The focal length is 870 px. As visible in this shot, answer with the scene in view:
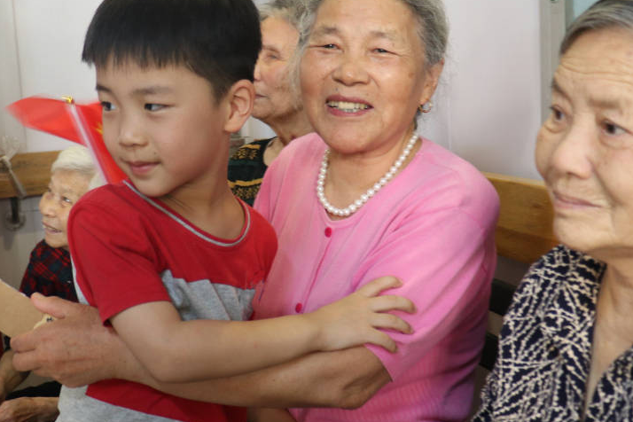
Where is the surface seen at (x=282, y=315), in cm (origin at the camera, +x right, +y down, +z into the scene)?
(-6, 19, 158)

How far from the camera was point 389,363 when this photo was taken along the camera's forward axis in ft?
4.33

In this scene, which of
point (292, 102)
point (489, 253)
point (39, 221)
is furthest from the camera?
point (39, 221)

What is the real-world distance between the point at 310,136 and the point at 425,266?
553 millimetres

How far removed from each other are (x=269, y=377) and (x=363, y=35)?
0.64m

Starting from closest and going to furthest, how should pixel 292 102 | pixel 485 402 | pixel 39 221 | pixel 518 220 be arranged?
pixel 485 402 → pixel 518 220 → pixel 292 102 → pixel 39 221

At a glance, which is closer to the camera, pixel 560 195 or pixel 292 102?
pixel 560 195

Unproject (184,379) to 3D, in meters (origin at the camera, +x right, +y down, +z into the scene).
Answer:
(-0.18, 0.23, 1.16)

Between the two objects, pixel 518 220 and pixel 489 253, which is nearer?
pixel 489 253

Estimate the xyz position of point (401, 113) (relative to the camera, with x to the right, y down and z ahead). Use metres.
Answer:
(0.15, -0.17, 1.55)

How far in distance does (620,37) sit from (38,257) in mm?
2101

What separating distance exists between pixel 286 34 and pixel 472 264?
1218mm

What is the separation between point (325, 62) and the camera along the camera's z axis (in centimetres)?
158

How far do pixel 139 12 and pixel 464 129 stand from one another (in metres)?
1.16

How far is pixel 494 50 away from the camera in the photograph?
203 cm

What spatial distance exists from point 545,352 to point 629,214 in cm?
25

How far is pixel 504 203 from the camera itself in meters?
1.95

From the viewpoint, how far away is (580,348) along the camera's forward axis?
1.11 metres

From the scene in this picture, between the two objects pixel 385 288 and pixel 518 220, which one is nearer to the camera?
pixel 385 288

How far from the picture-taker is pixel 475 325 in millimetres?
1547

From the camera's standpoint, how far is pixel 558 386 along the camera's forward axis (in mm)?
1103

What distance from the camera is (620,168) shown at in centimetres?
99

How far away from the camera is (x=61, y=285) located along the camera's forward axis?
8.51ft
